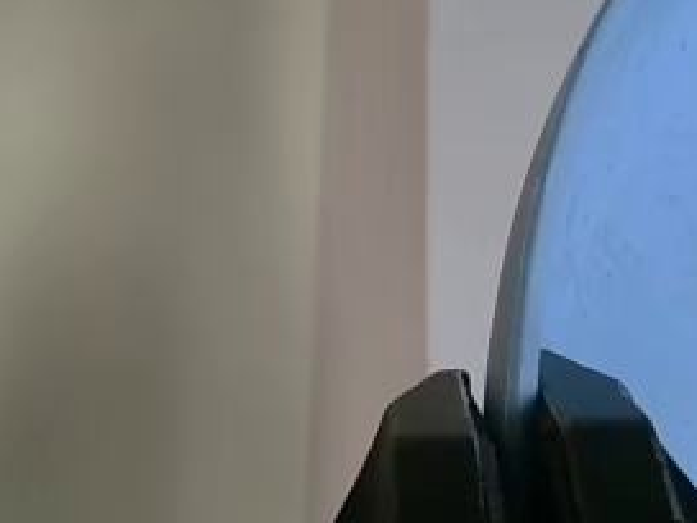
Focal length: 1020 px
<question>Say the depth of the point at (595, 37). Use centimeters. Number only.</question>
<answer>10.7</answer>
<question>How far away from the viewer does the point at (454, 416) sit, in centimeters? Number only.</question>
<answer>7.8</answer>
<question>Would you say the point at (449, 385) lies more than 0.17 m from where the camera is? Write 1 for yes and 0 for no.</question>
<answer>0</answer>
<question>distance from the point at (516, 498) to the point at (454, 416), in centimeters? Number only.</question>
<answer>0.9</answer>
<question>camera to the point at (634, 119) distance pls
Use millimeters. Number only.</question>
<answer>123</answer>
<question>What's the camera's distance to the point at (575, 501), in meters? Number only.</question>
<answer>0.069</answer>
